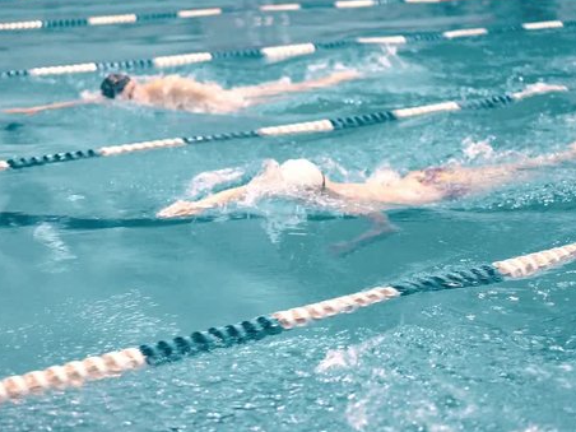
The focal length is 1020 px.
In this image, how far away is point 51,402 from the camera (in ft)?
9.67

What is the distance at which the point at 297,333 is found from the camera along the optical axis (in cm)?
336

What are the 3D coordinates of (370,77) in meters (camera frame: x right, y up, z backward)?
(0.55, 0.93, -6.83)

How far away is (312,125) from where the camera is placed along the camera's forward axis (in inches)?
228

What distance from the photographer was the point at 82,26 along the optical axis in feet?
28.7

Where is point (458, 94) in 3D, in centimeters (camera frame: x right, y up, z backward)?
(107, 76, -643)

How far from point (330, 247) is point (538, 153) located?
161cm

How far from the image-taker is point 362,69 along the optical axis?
698 cm

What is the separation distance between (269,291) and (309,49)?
413 cm

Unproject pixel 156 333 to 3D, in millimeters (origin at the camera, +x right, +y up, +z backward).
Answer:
(-439, -391, -3413)

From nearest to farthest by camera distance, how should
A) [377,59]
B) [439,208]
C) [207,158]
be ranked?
[439,208] → [207,158] → [377,59]

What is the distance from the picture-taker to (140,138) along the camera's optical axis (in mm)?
5638

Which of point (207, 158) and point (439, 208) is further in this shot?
point (207, 158)

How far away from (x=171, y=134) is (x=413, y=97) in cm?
161

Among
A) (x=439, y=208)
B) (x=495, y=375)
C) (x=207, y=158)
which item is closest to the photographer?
(x=495, y=375)

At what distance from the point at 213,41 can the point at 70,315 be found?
4.84 meters

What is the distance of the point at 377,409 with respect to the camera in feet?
9.58

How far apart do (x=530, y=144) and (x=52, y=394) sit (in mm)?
3247

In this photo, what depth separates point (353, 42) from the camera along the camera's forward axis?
7.71 m

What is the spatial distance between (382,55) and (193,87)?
176 centimetres

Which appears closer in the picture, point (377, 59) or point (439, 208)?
point (439, 208)

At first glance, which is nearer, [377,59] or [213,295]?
[213,295]

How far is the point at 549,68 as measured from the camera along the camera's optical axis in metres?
7.02
